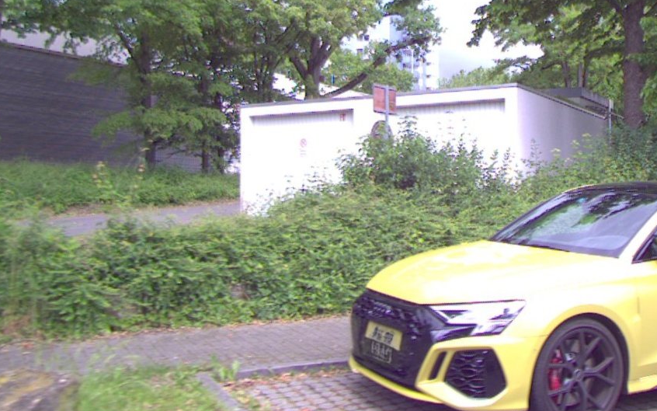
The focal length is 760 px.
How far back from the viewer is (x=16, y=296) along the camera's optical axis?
6981mm

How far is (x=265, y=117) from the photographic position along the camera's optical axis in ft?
57.3

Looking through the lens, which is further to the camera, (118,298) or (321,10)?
(321,10)

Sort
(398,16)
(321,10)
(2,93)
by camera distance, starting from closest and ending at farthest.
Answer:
(321,10) < (2,93) < (398,16)

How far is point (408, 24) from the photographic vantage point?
32.7 m

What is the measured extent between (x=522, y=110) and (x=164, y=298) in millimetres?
9223

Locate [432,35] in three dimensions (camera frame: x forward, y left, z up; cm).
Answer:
(3294, -457, 717)

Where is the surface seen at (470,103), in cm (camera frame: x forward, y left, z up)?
(1463, -277, 190)

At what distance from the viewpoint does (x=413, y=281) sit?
4614 millimetres

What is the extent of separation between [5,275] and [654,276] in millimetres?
5464

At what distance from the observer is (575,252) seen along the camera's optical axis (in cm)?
458

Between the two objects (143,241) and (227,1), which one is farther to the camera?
(227,1)

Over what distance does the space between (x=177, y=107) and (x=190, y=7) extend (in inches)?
162

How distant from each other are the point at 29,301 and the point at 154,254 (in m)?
1.14

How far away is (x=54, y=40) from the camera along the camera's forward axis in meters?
35.2

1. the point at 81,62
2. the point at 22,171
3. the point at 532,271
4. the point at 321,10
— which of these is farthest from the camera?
the point at 81,62

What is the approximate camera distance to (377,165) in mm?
9694

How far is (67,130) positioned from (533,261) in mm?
31838

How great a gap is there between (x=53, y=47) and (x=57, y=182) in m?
12.6

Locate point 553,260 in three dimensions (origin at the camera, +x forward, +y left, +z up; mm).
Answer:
(4448, -1342, -316)

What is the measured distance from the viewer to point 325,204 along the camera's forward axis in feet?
30.0

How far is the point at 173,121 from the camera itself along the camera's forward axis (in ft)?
103

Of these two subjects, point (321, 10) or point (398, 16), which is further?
point (398, 16)
